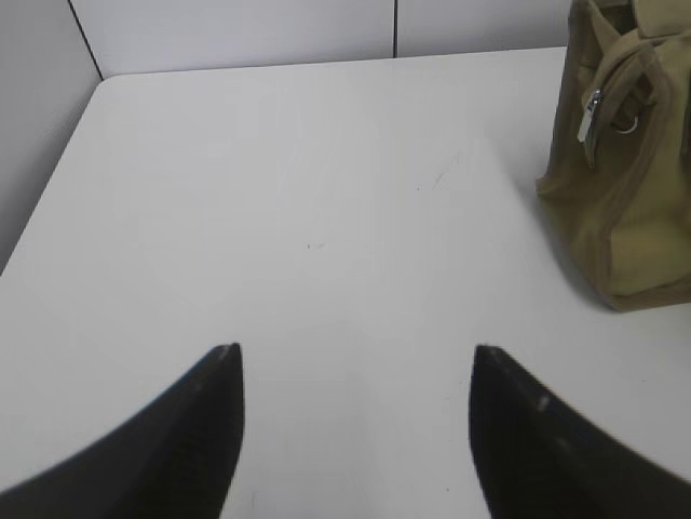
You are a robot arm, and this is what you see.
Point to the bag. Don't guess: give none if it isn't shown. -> <632, 195>
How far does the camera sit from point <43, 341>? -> 43.7 cm
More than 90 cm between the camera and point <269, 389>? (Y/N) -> N
